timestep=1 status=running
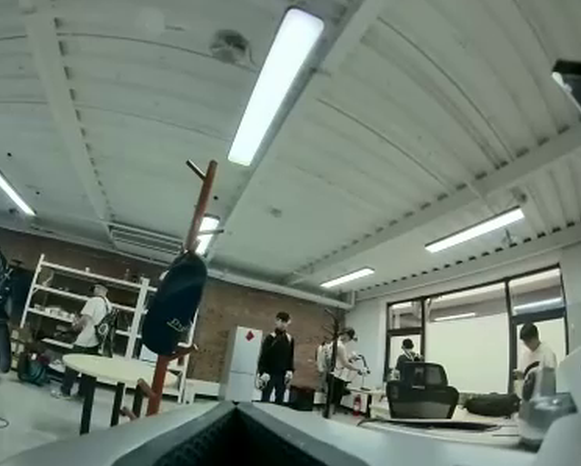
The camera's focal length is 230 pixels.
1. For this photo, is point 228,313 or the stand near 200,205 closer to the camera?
the stand near 200,205
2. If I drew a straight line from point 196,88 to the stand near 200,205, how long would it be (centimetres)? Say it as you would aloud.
one hundred fifty centimetres
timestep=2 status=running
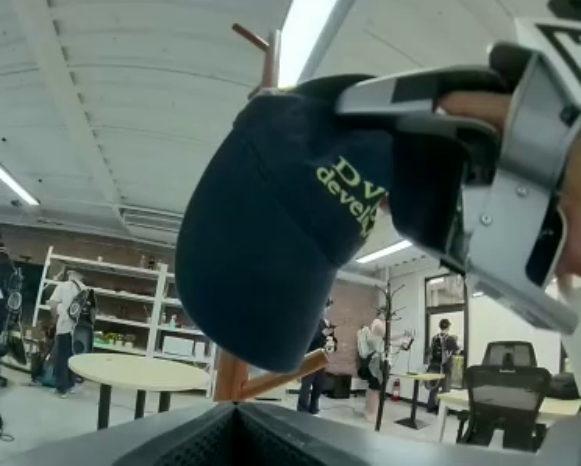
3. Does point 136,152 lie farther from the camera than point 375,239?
no
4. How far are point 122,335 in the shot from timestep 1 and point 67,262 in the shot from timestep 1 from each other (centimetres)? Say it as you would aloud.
one hundred eighty-eight centimetres
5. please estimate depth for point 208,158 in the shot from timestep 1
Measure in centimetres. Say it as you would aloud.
two hundred thirty-seven centimetres
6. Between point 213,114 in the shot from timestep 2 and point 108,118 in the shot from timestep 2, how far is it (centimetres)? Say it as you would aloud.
one hundred four centimetres
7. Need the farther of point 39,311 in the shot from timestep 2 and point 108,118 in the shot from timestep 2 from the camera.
point 39,311 in the shot from timestep 2
